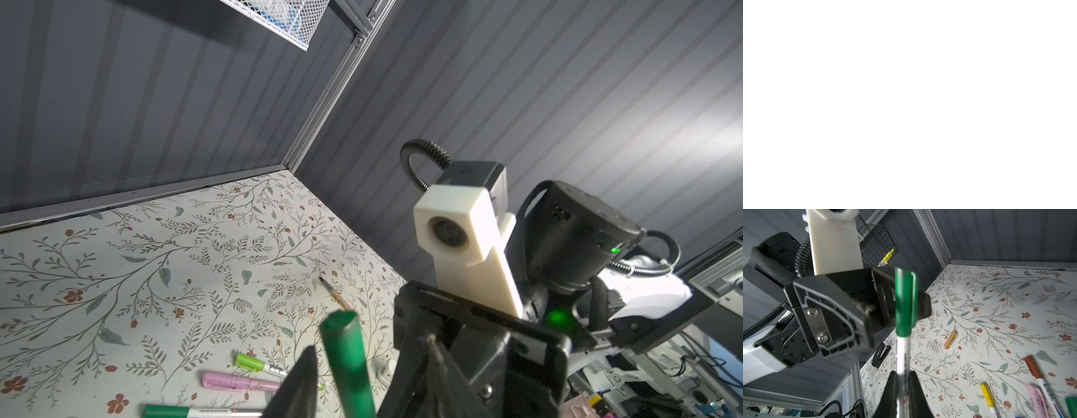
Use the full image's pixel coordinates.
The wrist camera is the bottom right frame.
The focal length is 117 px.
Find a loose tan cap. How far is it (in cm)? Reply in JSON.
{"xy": [951, 340], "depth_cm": 37.7}
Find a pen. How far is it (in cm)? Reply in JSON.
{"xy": [902, 352], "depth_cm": 7.6}
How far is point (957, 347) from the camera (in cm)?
36.0
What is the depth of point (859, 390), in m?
0.530
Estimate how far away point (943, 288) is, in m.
0.547
